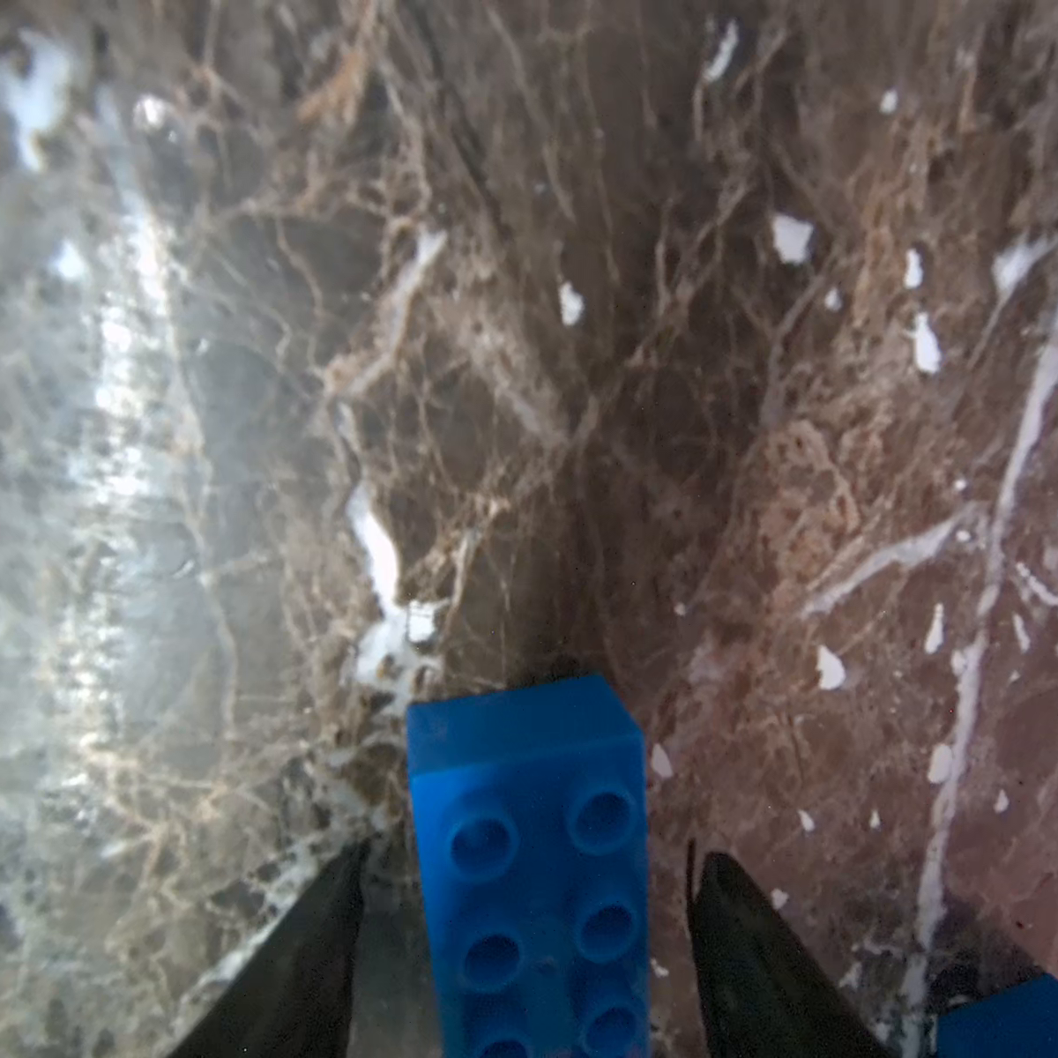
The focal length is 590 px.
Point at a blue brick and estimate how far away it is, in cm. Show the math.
Position in the image: (523, 762)
Edge pixels: (422, 874), (646, 865)
Size in pixels = √((646 − 422)² + (874 − 865)²) = 224 px
Physical size ≈ 3.1 cm
Distance = focal length × physical size ÷ size in pixels = 590 × 3.1 ÷ 224 = 8.2 cm
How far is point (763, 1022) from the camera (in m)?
0.072
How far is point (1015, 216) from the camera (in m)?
0.098
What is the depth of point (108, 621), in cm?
8.1
